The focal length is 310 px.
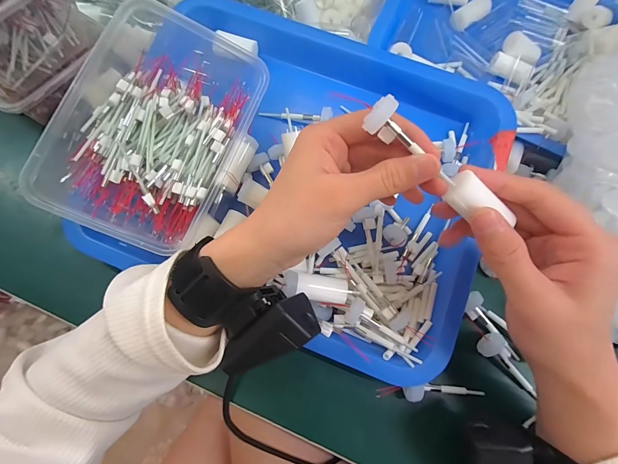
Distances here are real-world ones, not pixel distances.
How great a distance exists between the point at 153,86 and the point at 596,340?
1.088ft

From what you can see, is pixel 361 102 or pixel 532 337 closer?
pixel 532 337

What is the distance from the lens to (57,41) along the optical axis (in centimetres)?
26.9

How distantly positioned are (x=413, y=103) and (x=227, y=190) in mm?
207

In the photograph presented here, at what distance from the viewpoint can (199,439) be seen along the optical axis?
15.39 inches

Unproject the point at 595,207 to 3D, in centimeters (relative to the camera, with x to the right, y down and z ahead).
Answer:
(22.2, -1.9, 24.2)

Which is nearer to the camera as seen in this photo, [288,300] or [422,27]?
[288,300]

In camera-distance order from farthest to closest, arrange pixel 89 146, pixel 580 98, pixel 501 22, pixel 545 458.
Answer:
pixel 501 22, pixel 580 98, pixel 89 146, pixel 545 458

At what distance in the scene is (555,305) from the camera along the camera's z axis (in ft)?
0.52

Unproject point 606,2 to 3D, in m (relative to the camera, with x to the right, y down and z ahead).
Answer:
(0.322, -0.248, 0.337)

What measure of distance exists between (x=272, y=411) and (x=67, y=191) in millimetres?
223

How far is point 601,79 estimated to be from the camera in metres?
0.29

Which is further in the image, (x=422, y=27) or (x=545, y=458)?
(x=422, y=27)

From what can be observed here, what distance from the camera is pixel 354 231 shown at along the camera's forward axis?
0.27 m

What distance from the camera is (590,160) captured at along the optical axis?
0.25 metres

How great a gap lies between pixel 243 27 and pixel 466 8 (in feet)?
0.77

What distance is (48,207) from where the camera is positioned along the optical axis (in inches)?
8.18

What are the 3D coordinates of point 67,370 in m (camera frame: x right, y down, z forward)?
(-0.149, 0.086, 0.192)

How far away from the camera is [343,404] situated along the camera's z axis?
9.46 inches

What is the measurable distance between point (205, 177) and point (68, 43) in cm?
18.4

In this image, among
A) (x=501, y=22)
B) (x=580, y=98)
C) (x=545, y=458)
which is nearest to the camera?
(x=545, y=458)

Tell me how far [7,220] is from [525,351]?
0.44m

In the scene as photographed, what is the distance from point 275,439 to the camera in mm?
321
